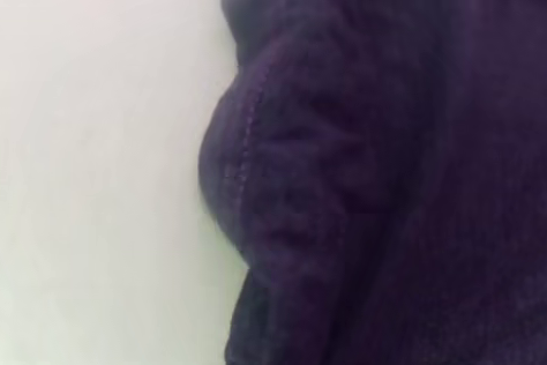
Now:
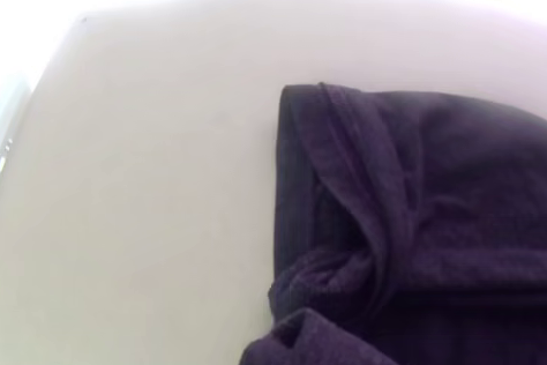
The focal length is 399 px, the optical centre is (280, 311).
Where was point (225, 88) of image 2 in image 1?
out of view
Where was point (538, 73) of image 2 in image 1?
out of view
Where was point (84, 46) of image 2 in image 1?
out of view
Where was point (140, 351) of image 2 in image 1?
[64, 44]
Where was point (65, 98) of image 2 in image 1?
out of view
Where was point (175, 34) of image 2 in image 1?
out of view
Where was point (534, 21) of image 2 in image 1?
out of view
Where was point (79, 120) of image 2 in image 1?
out of view
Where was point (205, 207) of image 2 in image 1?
out of view
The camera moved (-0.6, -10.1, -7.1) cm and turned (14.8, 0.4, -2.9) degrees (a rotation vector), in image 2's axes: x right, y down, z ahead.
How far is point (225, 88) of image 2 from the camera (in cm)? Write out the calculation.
Match in image 1: out of view, so can't triangulate
Estimated depth ≈ 24.4 cm
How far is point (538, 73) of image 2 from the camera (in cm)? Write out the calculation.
Match in image 1: out of view, so can't triangulate
Estimated depth ≈ 23.2 cm
